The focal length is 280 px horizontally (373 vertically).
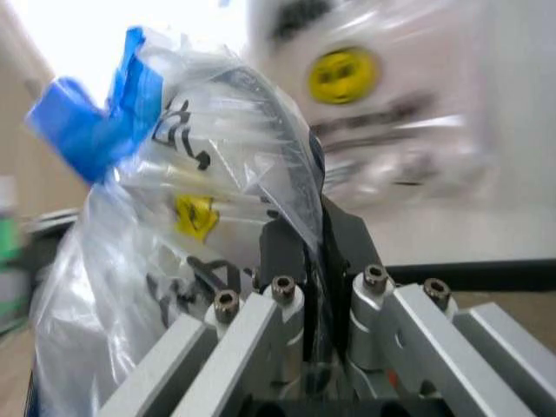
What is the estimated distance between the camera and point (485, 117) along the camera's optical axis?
320 millimetres

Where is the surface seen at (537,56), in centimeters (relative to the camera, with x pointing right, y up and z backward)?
(30.4, 13.4, -32.6)

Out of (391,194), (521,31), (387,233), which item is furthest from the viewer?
(387,233)

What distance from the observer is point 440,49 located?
316mm

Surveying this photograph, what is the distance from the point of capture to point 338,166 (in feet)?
1.571

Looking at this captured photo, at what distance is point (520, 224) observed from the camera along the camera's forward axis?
1.365ft

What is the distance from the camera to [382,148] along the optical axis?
1.363 feet

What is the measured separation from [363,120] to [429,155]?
0.098 metres

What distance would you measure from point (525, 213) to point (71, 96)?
54.7 centimetres

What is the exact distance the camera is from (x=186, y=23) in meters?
0.517

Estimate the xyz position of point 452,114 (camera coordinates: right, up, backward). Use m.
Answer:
(0.212, 0.087, -0.337)

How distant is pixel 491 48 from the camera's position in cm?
33.8

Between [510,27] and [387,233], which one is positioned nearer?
[510,27]

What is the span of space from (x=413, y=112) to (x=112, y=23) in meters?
0.611

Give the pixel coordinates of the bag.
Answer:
(175, 216)

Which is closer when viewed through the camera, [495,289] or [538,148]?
[538,148]

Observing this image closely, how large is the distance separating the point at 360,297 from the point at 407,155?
1.156ft

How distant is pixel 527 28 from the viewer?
0.319m
